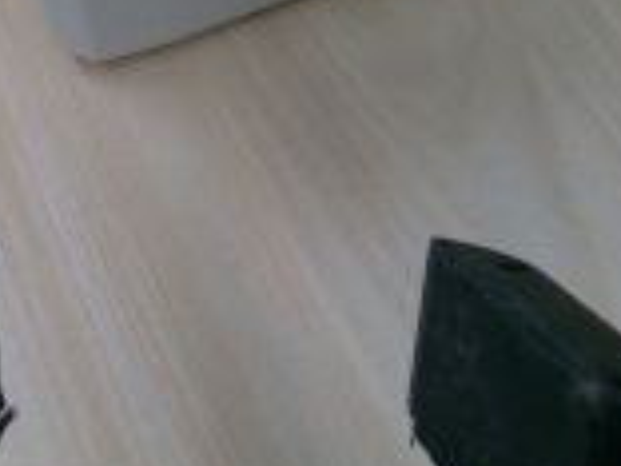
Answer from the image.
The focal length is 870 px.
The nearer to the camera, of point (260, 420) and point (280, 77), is point (260, 420).
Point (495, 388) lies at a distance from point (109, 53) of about 147 mm.
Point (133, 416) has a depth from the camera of 186 mm.
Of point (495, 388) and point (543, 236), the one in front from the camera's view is point (495, 388).
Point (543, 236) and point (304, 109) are 62 mm apart.
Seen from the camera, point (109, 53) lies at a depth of 206 mm.
